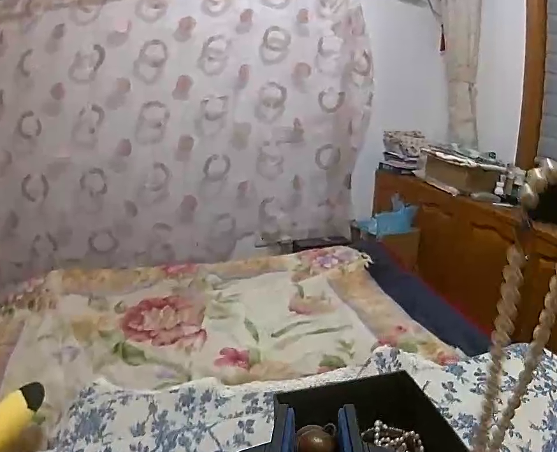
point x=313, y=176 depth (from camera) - 224.1cm.
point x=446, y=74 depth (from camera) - 219.4cm.
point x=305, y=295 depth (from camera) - 122.7cm.
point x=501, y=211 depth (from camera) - 153.0cm.
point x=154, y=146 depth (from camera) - 193.1cm.
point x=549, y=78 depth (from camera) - 160.7cm.
